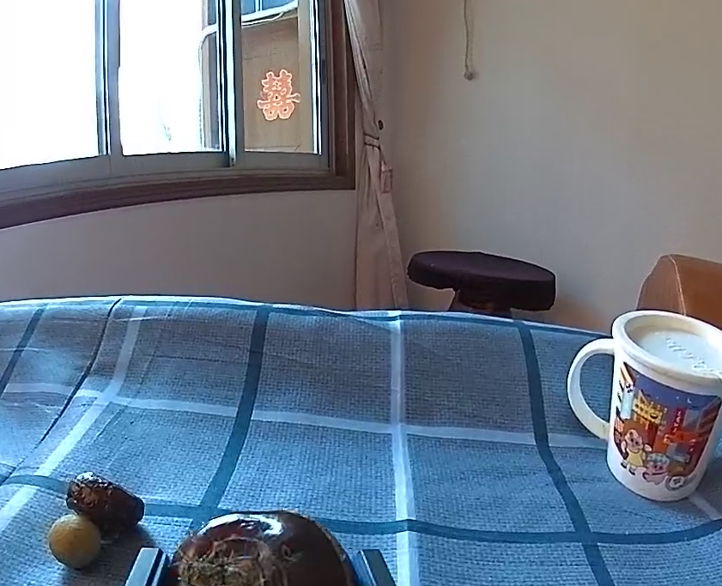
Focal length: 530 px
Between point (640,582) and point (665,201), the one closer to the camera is point (640,582).
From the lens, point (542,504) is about 0.28 m away.
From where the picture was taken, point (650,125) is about 1.98 m away.
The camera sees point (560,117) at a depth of 2.18 m.
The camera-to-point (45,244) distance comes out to 1.19 m.
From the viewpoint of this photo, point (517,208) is 2.36 m away.
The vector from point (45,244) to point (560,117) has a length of 2.08 m.
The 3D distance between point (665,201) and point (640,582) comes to 2.22 m.
